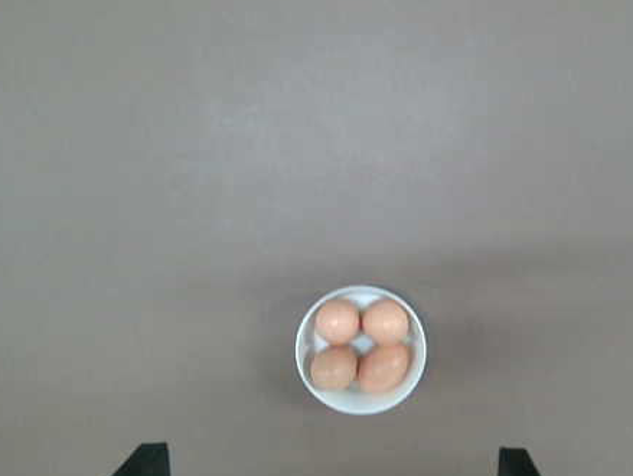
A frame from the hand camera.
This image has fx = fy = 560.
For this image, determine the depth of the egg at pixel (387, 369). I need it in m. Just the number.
0.498

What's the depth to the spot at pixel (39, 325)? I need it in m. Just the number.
0.578

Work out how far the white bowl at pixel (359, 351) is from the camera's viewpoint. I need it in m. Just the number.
0.533

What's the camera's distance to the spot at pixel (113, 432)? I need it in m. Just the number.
0.582

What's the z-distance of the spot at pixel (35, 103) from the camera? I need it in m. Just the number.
0.559

